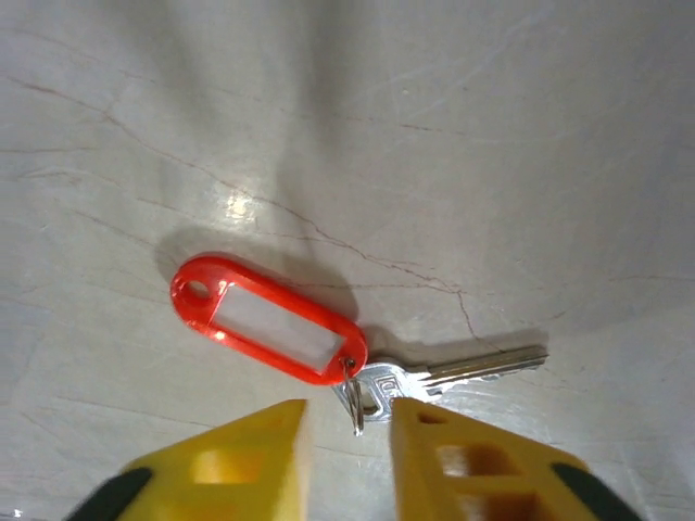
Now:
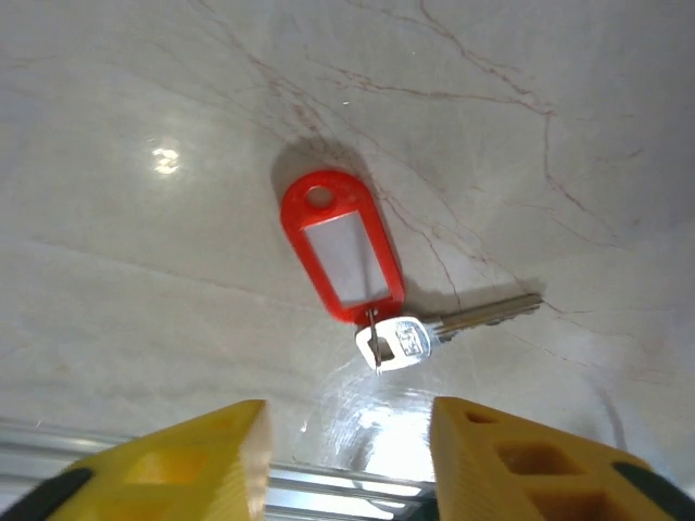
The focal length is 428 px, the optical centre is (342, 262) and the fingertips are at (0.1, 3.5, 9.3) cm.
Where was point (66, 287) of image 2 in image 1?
[87, 429]
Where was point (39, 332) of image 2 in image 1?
[72, 460]
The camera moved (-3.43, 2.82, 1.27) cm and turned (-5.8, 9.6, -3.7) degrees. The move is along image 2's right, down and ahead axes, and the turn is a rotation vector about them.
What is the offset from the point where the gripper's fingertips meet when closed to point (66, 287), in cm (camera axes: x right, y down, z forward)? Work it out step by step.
Match in image 1: (87, 429)
Lens distortion: small
With the camera's turn undone = (87, 429) rotated by (5.8, -9.6, 3.7) degrees = (-21, 378)
Shift in y = 378 − 287 = 91 px
Pixels from centre = 378 − 262 = 116 px
Depth = (focal length × move down − pixels from centre × move ahead) ÷ shift = (428 × 2.82 − 116 × 1.27) ÷ 91 = (1206.96 − 147.32) ÷ 91 = 1059.64 ÷ 91 = 11.6 cm
Right of the camera = (x − centre x) × depth ÷ focal length = (66 − 342) × 11.6 ÷ 428 = -7.5 cm
Down from the camera = (y − centre y) × depth ÷ focal length = (287 − 262) × 11.6 ÷ 428 = 0.7 cm
Offset = (right, down, depth) − fingertips = (-7.5, 0.7, 11.6) − (0.1, 3.5, 9.3) = (-7.6, -2.8, 2.3) cm
Is that point where the fingertips would close? no
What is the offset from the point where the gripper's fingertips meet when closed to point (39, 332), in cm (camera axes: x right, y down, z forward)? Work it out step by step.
Match in image 1: (72, 460)
Lens distortion: small
With the camera's turn undone = (72, 460) rotated by (5.8, -9.6, 3.7) degrees = (-39, 410)
Shift in x = -39 − 39 = -78 px
Pixels from centre = -39 − 342 = -381 px
Depth = (focal length × move right − pixels from centre × move ahead) ÷ shift = (428 × (-3.43) − (-381) × 1.27) ÷ (-78) = (-1468.04 − (-483.87)) ÷ (-78) = -984.17 ÷ (-78) = 12.6 cm
Right of the camera = (x − centre x) × depth ÷ focal length = (39 − 342) × 12.6 ÷ 428 = -8.9 cm
Down from the camera = (y − centre y) × depth ÷ focal length = (332 − 262) × 12.6 ÷ 428 = 2.1 cm
Offset = (right, down, depth) − fingertips = (-8.9, 2.1, 12.6) − (0.1, 3.5, 9.3) = (-9.0, -1.4, 3.3) cm
Is that point where the fingertips would close? no
